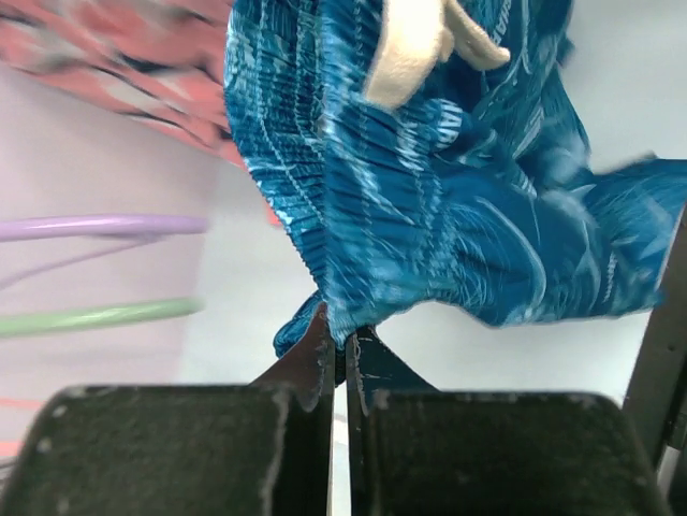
At what distance from the camera does the surface at 617,188 appear? (Unit: cm) Roughly is fine. 39
Compare the depth of the surface at 190,81 and the surface at 130,332. Which is farther? surface at 130,332
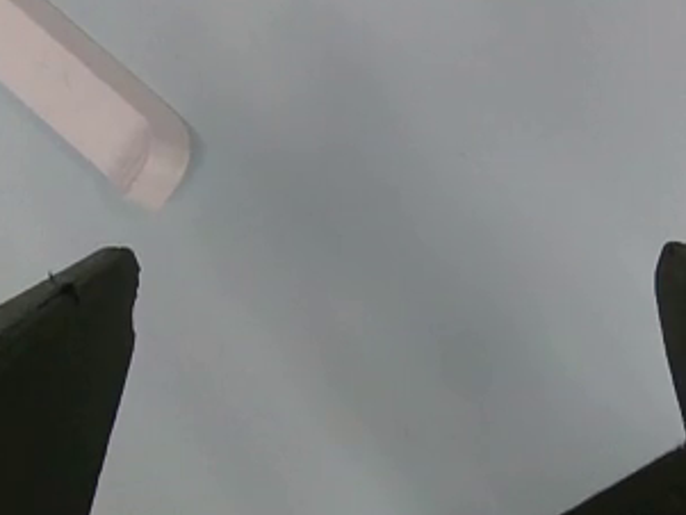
At what distance from the camera does the surface at 46,85 appear? (Unit: cm) Roughly is fine. 33
Compare the depth of the surface at 117,388 and the surface at 46,103. Which is farther? surface at 46,103
